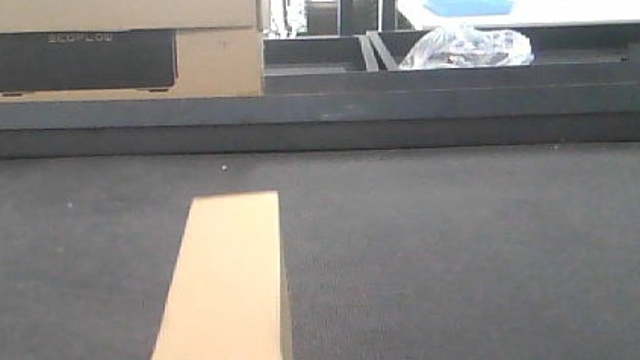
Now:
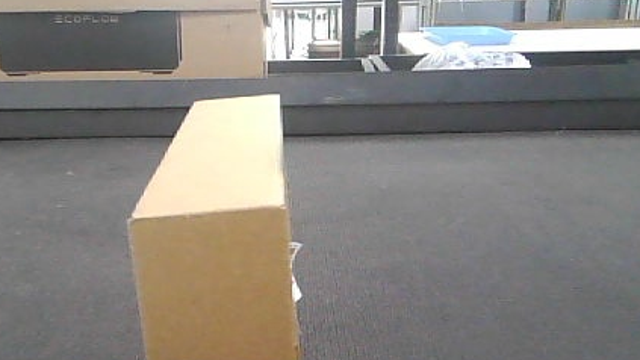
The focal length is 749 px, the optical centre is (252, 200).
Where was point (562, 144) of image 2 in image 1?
[560, 162]
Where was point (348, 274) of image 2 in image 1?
[348, 339]
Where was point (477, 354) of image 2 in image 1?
out of view
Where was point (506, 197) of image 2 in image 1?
[503, 234]
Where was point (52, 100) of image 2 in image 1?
[48, 120]
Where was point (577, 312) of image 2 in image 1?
out of view
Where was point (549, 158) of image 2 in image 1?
[548, 180]
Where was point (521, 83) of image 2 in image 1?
[520, 96]
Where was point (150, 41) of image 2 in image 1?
[146, 59]
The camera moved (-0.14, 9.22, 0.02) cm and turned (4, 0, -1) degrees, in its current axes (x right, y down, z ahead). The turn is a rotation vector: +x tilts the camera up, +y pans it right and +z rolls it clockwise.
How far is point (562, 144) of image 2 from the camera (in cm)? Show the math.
Match in image 1: (560, 162)
Lens distortion: small
Without the rotation = (560, 162) rotated by (-4, 0, 1) degrees = (560, 220)
Parallax in y = 220 - 144 = 76 px
Pixels from centre = 220 - 200 = 20 px
Depth = (focal length * move down - pixels from centre * move ahead) / parallax = (749 * 9.22 - 20 * 0.02) / 76 = (6905.78 - 0.4) / 76 = 6905.38 / 76 = 90.9 cm
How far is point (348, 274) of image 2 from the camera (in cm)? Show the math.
Match in image 1: (348, 339)
Lens distortion: small
Without the rotation = (348, 339) rotated by (-4, 0, 1) degrees = (347, 396)
Parallax in y = 396 - 274 = 122 px
Pixels from centre = 396 - 200 = 196 px
Depth = (focal length * move down - pixels from centre * move ahead) / parallax = (749 * 9.22 - 196 * 0.02) / 122 = (6905.78 - 3.92) / 122 = 6901.86 / 122 = 56.6 cm
